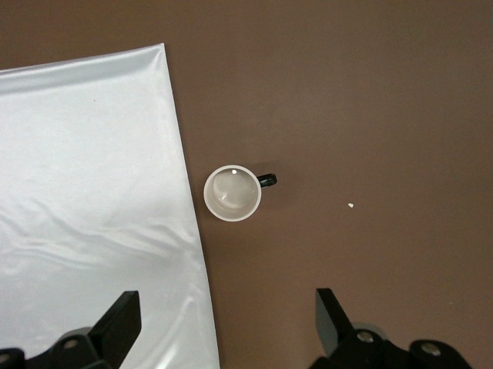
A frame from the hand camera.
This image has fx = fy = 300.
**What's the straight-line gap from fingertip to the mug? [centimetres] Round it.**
42

